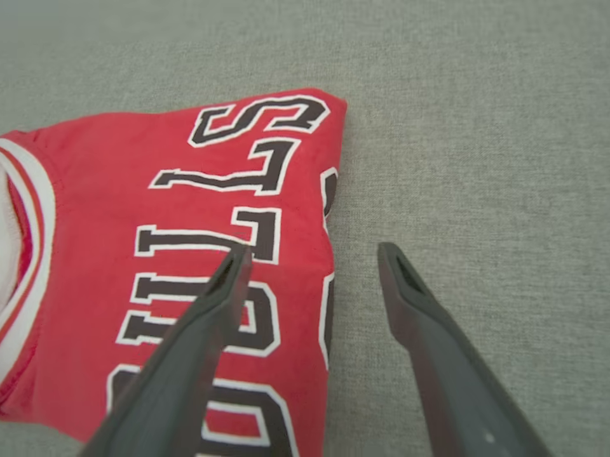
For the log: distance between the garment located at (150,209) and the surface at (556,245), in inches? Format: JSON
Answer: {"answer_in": 7.0}
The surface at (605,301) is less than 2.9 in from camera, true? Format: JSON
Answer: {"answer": false}
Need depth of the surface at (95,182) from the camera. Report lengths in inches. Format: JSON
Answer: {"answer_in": 5.9}
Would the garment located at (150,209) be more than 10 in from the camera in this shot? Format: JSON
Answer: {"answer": false}
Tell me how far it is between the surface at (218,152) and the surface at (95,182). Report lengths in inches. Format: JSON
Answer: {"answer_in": 2.5}
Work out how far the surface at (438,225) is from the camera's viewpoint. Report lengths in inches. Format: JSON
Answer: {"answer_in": 5.8}
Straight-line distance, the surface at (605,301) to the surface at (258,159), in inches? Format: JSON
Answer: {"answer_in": 6.1}
